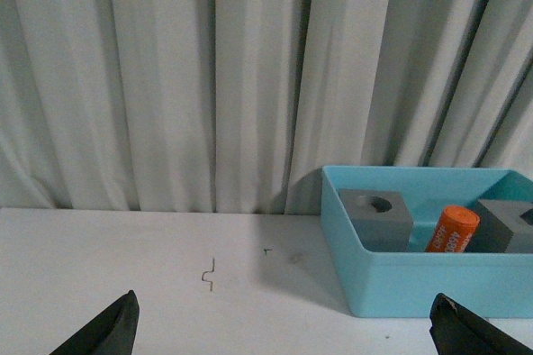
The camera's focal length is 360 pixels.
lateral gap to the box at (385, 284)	Right: 0.15 m.
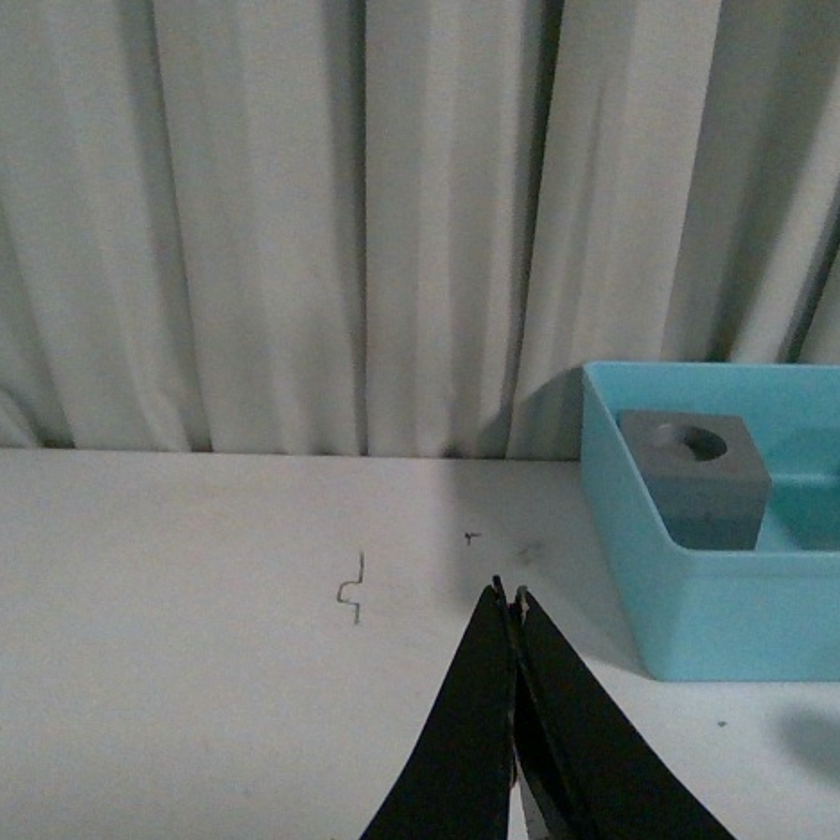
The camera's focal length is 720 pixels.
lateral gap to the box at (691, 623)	Right: 0.13 m.
